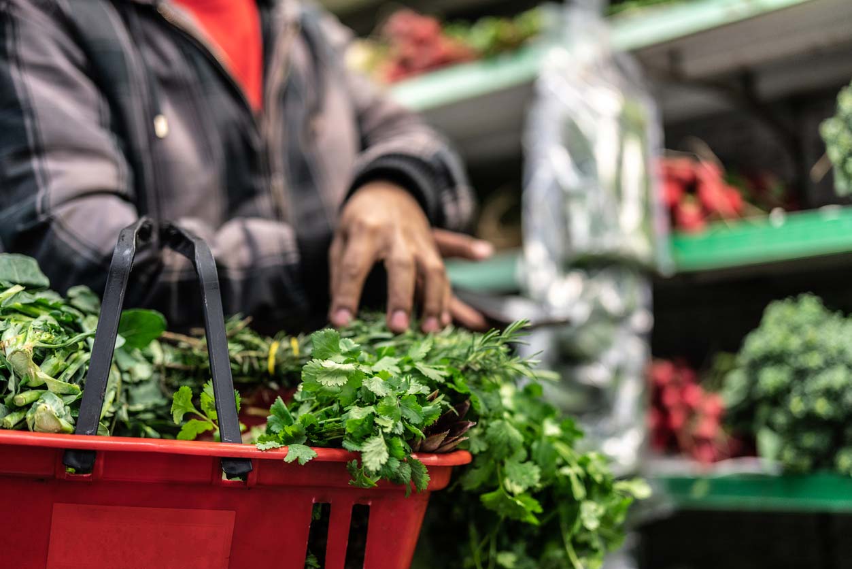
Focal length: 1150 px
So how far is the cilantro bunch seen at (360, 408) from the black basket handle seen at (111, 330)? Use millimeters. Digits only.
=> 210
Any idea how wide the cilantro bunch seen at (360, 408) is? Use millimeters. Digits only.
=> 143
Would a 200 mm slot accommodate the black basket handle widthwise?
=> yes
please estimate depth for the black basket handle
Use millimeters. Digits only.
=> 928
